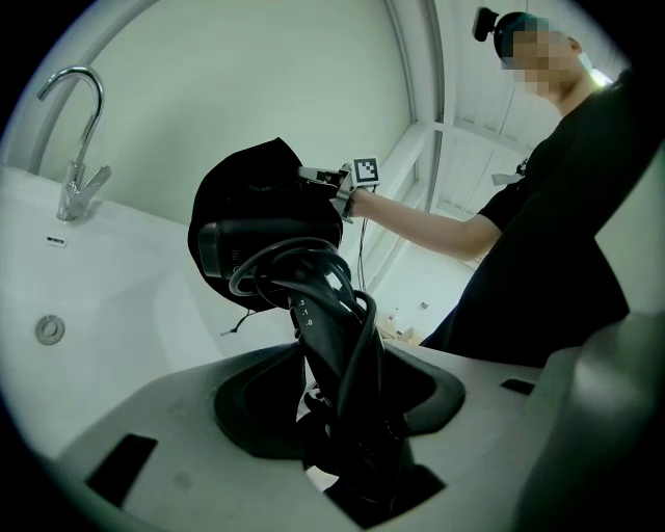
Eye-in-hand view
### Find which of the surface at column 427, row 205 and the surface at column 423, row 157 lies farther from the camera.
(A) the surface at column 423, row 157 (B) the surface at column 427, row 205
B

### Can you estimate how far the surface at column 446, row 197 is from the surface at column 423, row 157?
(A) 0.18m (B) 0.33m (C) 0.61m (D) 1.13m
D

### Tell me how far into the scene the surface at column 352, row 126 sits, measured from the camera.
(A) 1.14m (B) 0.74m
B

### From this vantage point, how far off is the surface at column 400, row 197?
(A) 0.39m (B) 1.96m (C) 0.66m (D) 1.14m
B

